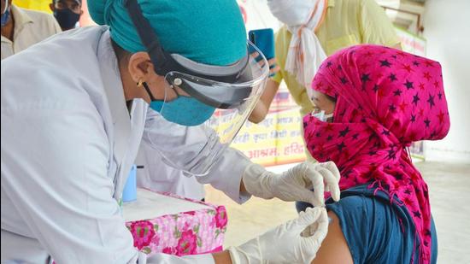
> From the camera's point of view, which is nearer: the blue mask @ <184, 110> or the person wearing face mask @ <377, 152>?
Going with the blue mask.
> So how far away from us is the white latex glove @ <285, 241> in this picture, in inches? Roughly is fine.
It's roughly 50 in from the lens.
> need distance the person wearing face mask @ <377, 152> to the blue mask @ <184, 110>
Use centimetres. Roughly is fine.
Looks like 43 cm.
